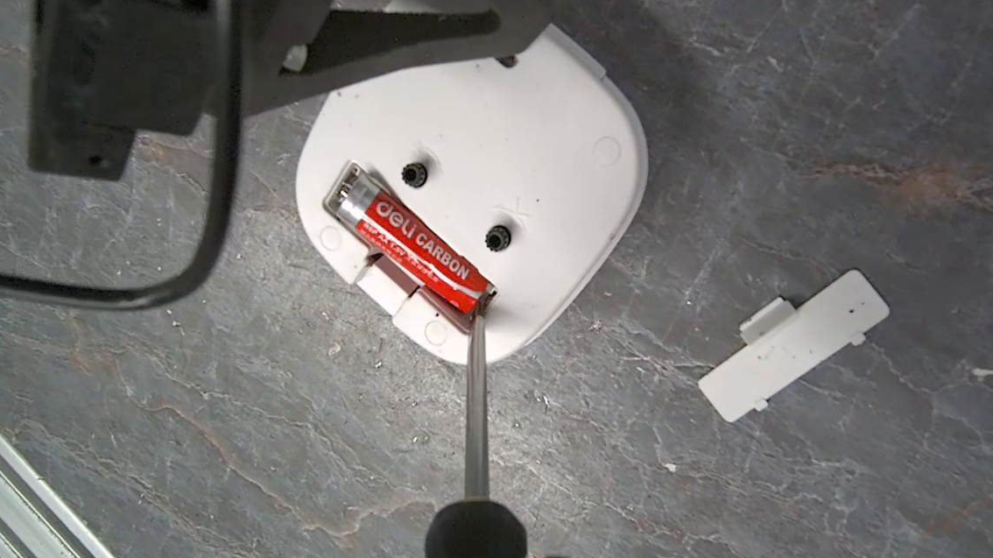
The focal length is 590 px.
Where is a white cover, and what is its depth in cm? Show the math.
Pixel: (794, 345)
Edge pixels: (766, 306), (809, 370)
Size in pixels = sqrt((809 - 766)^2 + (370 - 306)^2) = 77 px
Real size: about 2.4 cm
Depth = focal length * real size / size in pixels = 590 * 2.4 / 77 = 18.4 cm
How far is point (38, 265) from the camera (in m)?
0.263
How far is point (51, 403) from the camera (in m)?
0.275
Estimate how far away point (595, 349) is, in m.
0.203
